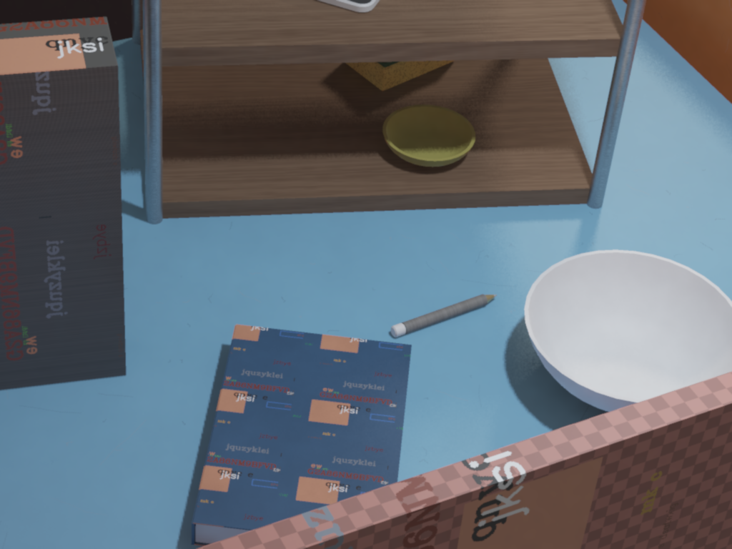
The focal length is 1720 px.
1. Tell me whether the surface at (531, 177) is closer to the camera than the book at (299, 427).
no
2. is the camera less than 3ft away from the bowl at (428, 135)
no
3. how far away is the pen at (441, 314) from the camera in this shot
about 4.5ft
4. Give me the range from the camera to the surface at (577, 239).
about 4.8ft
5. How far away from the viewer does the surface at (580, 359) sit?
about 4.4ft
